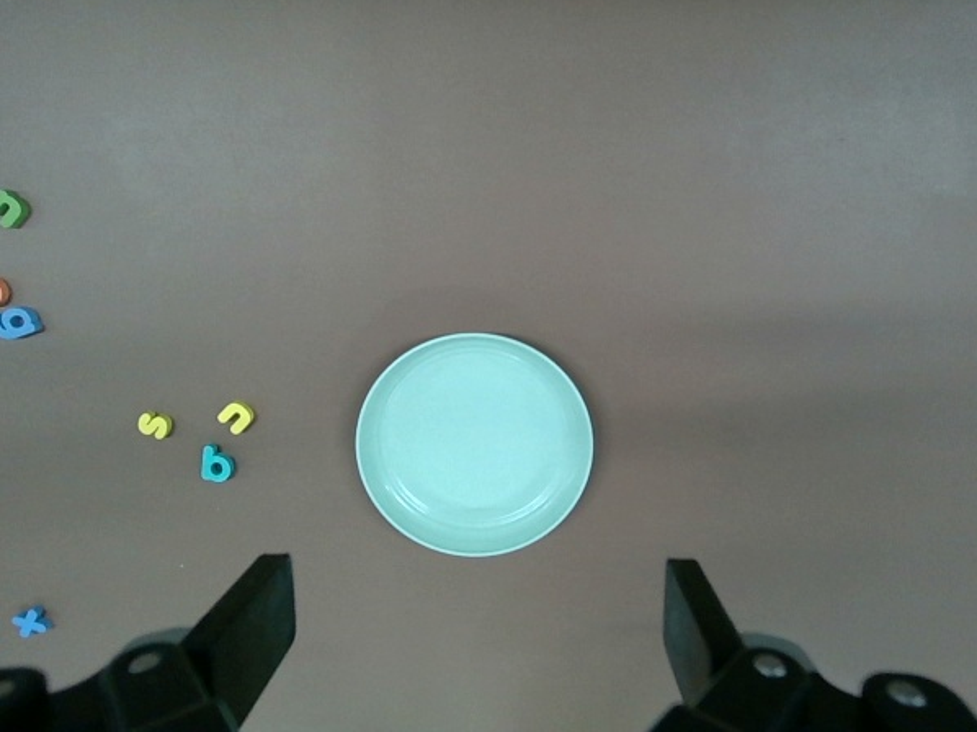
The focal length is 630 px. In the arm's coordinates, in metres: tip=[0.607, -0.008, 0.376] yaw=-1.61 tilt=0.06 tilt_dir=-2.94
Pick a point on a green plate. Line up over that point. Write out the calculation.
Green plate: pixel (476, 441)
Going straight down, the gripper lands at: (503, 341)
Offset right in the image ≈ -0.024 m
Offset up in the image ≈ -0.093 m
Image right, in the arm's axes = (cos(yaw), sin(yaw)) = (cos(-1.61), sin(-1.61)) = (-0.039, -0.999)
Image up, in the arm's axes = (-sin(yaw), cos(yaw)) = (0.999, -0.039)
Move = offset right * image right + offset up * image up = -0.024 * (-0.039, -0.999) + (-0.093) * (0.999, -0.039) = (-0.092, 0.028) m
New position = tip + move = (0.607, -0.008) + (-0.092, 0.028) = (0.515, 0.020) m
Length of the move = sqrt((-0.092)^2 + 0.028^2) = 0.096 m
Lined up before moving (within 0.02 m)? 0.096 >= 0.02, so no
